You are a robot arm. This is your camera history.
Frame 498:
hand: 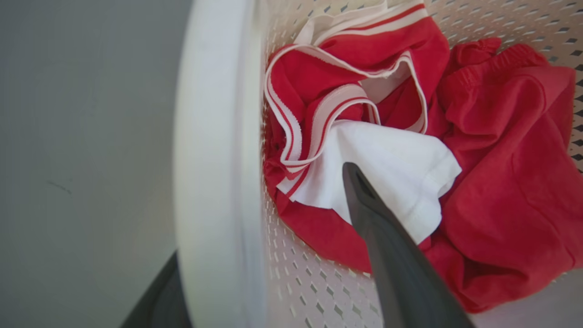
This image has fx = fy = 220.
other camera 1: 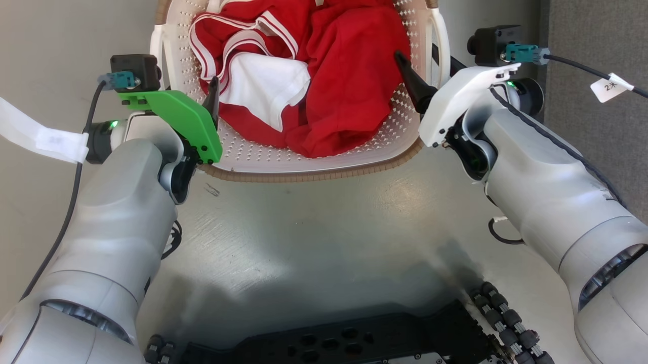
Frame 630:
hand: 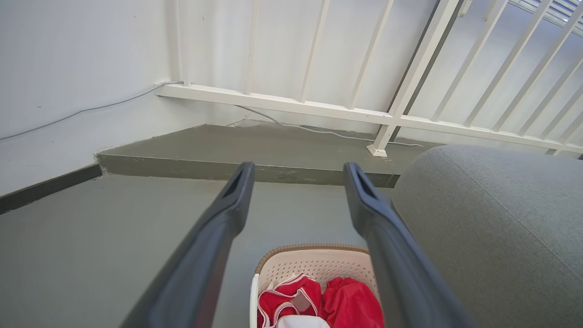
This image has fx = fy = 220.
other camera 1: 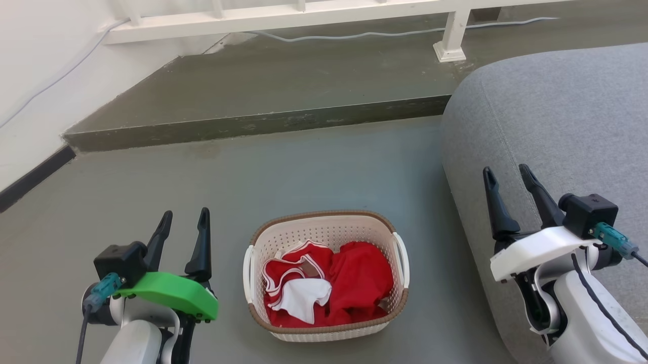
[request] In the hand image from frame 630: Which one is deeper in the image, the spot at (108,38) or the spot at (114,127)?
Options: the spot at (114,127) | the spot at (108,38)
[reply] the spot at (114,127)
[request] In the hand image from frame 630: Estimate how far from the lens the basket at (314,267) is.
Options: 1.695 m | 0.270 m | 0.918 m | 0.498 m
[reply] 0.498 m
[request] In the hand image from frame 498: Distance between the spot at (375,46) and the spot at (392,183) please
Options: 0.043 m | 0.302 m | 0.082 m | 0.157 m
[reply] 0.082 m
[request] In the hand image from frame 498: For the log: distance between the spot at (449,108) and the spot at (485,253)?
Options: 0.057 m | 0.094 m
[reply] 0.094 m
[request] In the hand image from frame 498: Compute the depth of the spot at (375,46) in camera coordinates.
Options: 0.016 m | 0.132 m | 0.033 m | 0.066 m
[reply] 0.132 m
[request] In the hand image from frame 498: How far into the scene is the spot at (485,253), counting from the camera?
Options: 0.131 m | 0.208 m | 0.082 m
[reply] 0.131 m
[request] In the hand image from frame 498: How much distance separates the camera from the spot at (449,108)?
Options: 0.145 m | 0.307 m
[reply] 0.145 m
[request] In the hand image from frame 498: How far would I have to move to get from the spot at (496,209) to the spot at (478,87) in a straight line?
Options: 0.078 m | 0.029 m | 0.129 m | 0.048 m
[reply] 0.078 m
